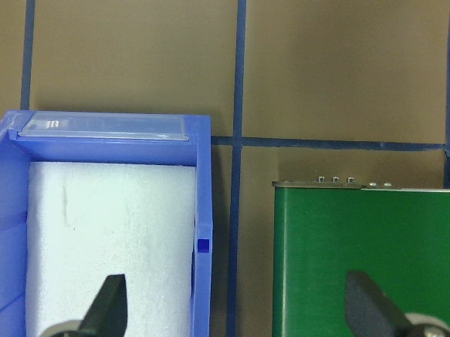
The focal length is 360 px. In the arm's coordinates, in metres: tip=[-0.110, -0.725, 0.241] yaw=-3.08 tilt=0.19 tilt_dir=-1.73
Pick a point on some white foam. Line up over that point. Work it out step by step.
White foam: pixel (104, 219)
Spot straight below the gripper: (209, 219)
Error right in the image ≈ -0.110 m
Error up in the image ≈ 0.006 m
Image right, in the arm's axes = (cos(yaw), sin(yaw)) = (cos(-3.08), sin(-3.08)) = (-0.998, -0.062)
Image up, in the arm's axes = (-sin(yaw), cos(yaw)) = (0.062, -0.998)
Move = error right × image right + error up × image up = -0.110 × (-0.998, -0.062) + 0.006 × (0.062, -0.998) = (0.110, 0.001) m
New position = tip + move = (-0.110, -0.725) + (0.110, 0.001) = (0.000, -0.724) m
Length of the move = √(0.110² + 0.001²) = 0.110 m
Lined up before moving (within 0.02 m)? 0.110 ≥ 0.02, so no
